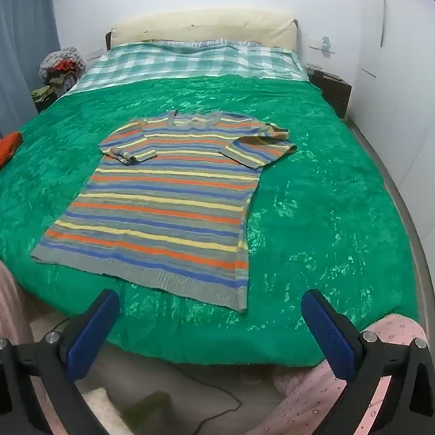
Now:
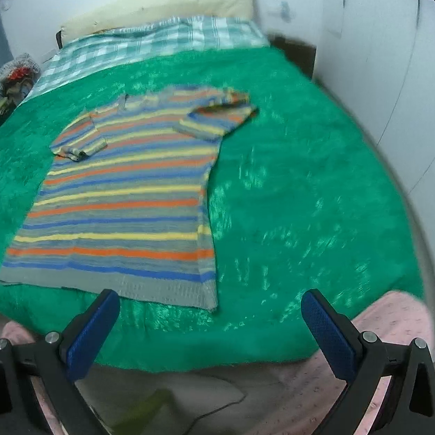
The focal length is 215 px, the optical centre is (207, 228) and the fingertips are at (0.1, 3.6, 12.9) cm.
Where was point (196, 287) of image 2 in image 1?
[230, 291]
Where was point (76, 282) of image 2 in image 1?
[118, 272]
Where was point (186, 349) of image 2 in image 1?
[211, 343]
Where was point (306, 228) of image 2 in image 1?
[324, 256]
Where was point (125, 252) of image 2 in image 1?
[170, 253]
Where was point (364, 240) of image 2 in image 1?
[371, 271]
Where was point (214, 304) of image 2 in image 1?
[244, 306]
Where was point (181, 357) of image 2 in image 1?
[205, 350]
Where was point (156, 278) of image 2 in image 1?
[196, 279]
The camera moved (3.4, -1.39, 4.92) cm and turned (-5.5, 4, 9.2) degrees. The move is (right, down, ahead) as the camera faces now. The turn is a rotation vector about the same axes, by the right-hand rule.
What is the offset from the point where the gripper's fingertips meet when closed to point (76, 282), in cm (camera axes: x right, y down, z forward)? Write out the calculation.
Match in image 1: (118, 272)
Lens distortion: too large to triangulate
Depth by eye ~ 24.5 cm
Right of the camera ~ -17.8 cm
Down from the camera ~ 7.4 cm
From the fingertips = (right, down, depth) - fingertips = (-17.8, 7.4, 24.5) - (0.1, 3.6, 12.9) = (-17.9, 3.8, 11.6) cm
Between the fingers? no
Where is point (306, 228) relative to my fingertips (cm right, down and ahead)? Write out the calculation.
Match in image 1: (324, 256)
Lens distortion: too large to triangulate
Depth by eye ~ 25.3 cm
Right of the camera ~ 12.6 cm
Down from the camera ~ 0.0 cm
From the fingertips = (right, down, depth) - fingertips = (12.6, 0.0, 25.3) - (0.1, 3.6, 12.9) = (12.5, -3.6, 12.4) cm
Between the fingers? no
